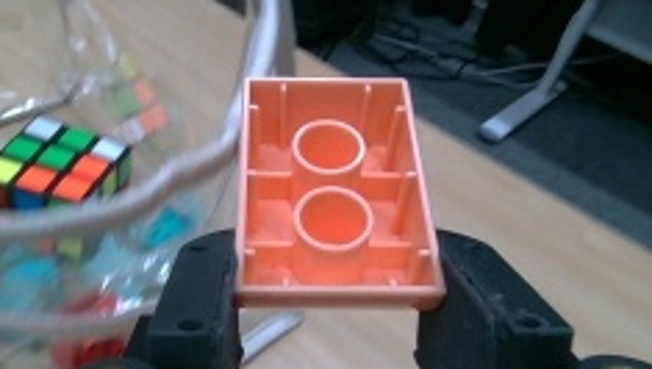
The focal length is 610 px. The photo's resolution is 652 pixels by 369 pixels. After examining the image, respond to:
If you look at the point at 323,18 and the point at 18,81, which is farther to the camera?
the point at 323,18

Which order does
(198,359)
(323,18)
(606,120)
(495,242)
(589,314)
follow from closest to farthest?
(198,359) → (589,314) → (495,242) → (323,18) → (606,120)

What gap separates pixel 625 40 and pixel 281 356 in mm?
1873

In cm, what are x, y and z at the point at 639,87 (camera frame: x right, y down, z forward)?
(103.2, -31.6, 211.5)

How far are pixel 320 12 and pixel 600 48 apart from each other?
93.0 centimetres

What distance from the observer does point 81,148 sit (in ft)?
1.013

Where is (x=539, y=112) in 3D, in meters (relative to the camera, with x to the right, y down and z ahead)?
(0.679, -0.227, 2.021)

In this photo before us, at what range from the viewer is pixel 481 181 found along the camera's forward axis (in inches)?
18.68

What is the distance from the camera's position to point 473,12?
93.77 inches

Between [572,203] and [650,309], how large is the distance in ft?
4.436

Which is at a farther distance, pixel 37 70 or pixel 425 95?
pixel 425 95

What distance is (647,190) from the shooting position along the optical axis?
1.814m

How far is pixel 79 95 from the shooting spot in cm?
43.4

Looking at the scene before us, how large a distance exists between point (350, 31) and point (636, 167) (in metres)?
0.983

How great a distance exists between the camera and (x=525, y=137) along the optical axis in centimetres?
188.8

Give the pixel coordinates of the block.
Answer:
[334,195]

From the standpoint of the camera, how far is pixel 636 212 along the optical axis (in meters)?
1.720

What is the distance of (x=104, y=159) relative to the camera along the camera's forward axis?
0.307m
